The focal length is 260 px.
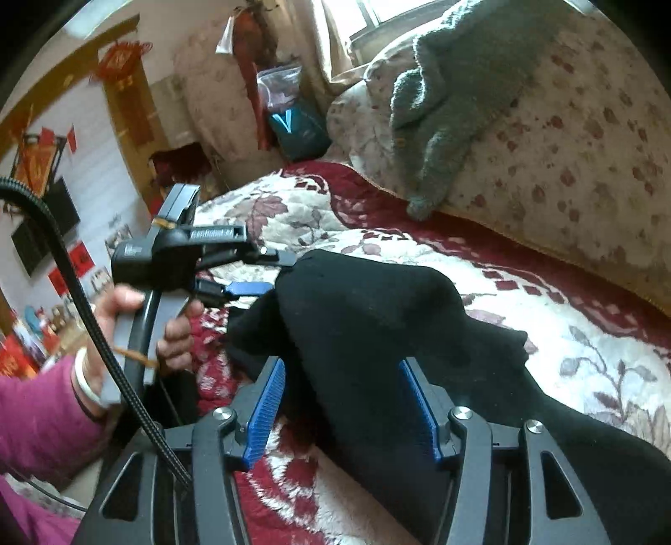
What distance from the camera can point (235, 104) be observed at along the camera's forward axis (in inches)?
42.66

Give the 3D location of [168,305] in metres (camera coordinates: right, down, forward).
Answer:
(-0.145, 0.008, 0.187)

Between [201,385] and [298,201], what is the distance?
0.428m

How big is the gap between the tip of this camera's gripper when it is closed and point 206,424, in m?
0.076

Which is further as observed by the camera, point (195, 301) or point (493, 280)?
point (493, 280)

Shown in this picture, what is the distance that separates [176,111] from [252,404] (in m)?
2.063

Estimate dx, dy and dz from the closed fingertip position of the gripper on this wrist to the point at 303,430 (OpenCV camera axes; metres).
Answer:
(-0.027, 0.065, 0.045)

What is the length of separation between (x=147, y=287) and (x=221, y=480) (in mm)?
195

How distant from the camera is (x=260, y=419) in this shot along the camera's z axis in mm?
81

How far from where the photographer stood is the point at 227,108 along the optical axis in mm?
1103

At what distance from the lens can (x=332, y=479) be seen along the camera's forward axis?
0.452 feet

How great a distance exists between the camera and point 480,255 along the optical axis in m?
0.322

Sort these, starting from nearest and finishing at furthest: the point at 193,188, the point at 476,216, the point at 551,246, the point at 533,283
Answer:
the point at 193,188 → the point at 533,283 → the point at 551,246 → the point at 476,216

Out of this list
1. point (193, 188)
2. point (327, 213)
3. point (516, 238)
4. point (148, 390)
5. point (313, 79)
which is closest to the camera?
point (148, 390)

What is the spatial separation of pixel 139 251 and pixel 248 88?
1124mm

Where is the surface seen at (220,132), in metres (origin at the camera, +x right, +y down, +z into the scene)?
(-0.711, -0.987, 1.212)

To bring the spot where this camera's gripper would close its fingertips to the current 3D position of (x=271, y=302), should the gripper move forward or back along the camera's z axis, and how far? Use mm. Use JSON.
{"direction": "forward", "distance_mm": 108}

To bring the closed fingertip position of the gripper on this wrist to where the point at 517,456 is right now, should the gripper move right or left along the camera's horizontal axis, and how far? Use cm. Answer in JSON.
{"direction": "right", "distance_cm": 5.8}

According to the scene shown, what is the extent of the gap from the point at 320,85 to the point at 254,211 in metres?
0.669

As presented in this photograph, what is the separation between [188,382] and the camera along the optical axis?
0.243m

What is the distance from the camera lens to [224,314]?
0.343 metres

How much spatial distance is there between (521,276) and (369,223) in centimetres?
33.6

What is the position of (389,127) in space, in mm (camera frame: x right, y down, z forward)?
(126, -409, 520)

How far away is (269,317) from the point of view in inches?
9.31

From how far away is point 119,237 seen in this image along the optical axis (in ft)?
4.323

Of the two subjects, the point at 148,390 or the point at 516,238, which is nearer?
the point at 148,390

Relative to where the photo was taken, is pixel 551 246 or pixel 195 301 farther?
pixel 551 246
